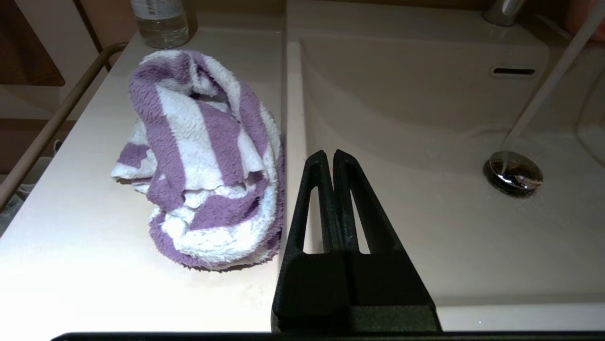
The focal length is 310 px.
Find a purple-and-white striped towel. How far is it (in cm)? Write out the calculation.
Position in the image: (203, 156)
Edges: (196, 268), (201, 53)
Apparent span = √((201 - 196)² + (268 - 53)²) = 215 px
Real span ≈ 16.9 cm
Distance from the camera = focal length × real span / apparent span = 310 × 16.9 / 215 = 24.4 cm
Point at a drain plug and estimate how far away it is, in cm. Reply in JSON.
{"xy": [515, 171], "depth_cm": 34.7}
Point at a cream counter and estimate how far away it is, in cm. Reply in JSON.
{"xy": [71, 237], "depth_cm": 23.5}
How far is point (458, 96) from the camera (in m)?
0.399
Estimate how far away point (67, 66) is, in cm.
59.2
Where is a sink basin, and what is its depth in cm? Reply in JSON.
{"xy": [425, 119], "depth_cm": 40.9}
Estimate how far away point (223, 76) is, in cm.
24.3
